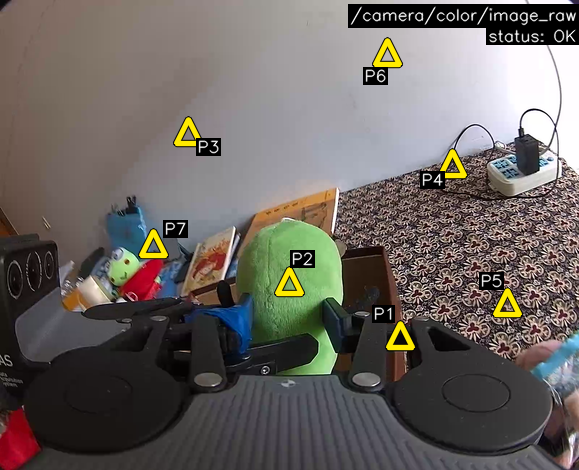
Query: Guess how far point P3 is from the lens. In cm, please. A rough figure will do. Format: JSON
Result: {"estimate_cm": 68}
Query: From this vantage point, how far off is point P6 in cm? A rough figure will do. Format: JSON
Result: {"estimate_cm": 46}
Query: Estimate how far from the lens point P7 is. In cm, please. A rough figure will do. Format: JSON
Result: {"estimate_cm": 90}
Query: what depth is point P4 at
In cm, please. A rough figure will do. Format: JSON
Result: {"estimate_cm": 55}
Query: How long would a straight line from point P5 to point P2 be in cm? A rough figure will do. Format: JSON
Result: {"estimate_cm": 31}
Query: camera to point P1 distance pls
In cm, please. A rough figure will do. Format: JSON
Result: {"estimate_cm": 8}
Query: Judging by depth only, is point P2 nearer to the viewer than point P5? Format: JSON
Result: {"estimate": true}
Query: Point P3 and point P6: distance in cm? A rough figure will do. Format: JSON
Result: {"estimate_cm": 55}
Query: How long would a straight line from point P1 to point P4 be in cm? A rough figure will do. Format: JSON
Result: {"estimate_cm": 62}
